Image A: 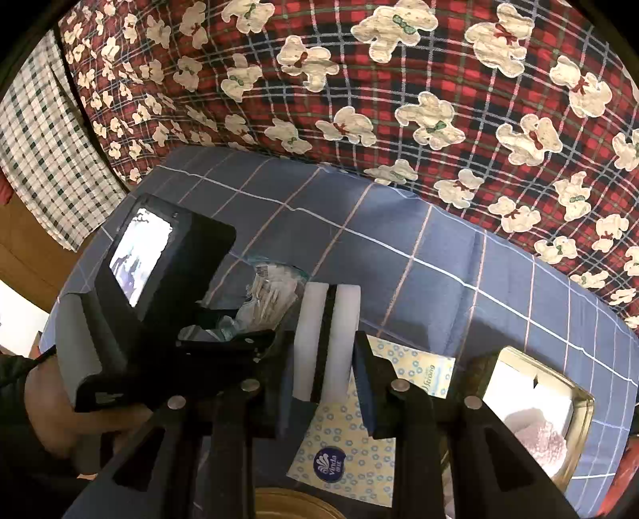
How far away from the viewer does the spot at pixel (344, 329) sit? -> 0.108 m.
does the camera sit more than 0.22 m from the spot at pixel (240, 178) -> Yes.
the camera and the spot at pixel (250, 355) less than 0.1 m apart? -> No.
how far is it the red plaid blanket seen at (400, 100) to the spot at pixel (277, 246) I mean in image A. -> 0.217 m.
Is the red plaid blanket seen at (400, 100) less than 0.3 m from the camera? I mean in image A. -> Yes.
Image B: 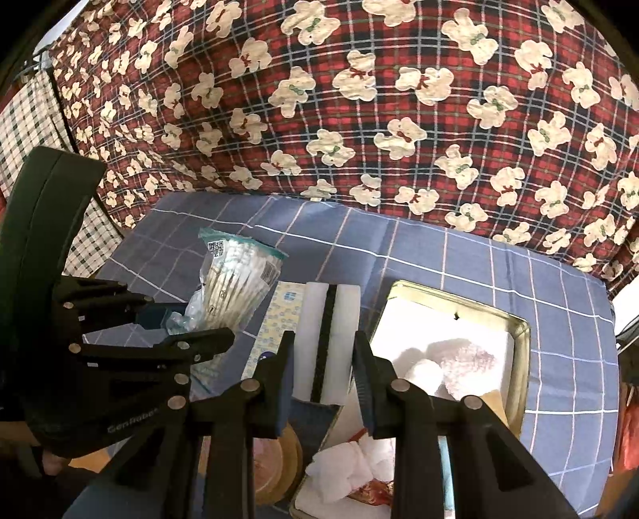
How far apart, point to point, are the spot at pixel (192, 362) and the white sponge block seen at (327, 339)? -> 0.076 m.
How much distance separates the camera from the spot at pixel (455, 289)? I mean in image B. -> 0.324 m.
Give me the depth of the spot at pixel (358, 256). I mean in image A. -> 0.276 m.
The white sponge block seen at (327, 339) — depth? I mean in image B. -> 0.111 m.
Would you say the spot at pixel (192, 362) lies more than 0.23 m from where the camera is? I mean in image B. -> No.
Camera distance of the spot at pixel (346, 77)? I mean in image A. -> 0.193 m.
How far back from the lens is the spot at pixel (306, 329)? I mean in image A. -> 0.111 m.
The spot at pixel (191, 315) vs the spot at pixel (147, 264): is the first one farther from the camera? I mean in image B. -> No.
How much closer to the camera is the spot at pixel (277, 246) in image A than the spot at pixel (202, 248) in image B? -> 0.135 m.
